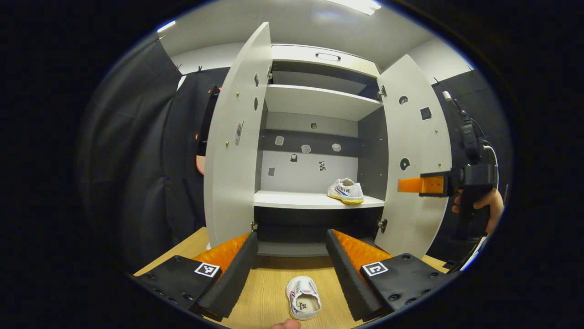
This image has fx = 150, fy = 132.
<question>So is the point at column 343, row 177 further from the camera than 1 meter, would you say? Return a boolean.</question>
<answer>false</answer>
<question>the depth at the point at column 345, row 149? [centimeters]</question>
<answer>69.1 centimeters</answer>
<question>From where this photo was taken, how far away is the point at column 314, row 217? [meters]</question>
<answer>0.673 meters</answer>
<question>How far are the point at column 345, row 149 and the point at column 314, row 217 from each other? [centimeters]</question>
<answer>41.2 centimeters</answer>
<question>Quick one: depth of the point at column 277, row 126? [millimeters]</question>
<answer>663 millimeters</answer>
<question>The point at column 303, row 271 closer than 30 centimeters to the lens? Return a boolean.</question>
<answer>false</answer>
